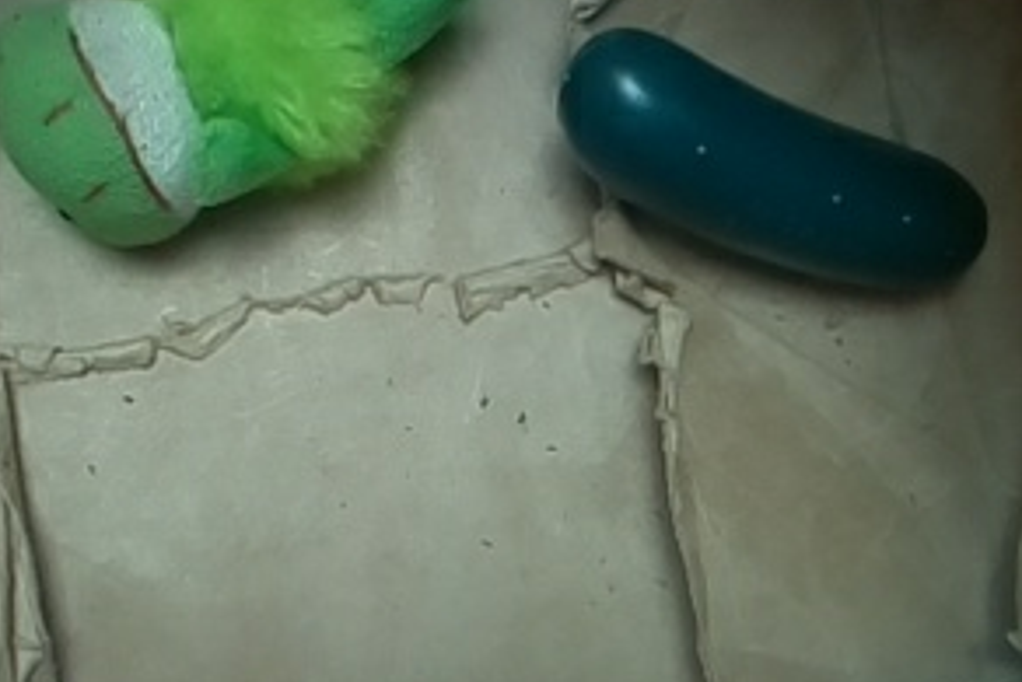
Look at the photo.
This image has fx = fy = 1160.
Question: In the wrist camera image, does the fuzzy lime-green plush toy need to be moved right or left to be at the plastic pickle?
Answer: right

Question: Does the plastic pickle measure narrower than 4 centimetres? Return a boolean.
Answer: True

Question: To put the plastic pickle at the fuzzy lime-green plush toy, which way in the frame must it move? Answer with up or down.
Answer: up

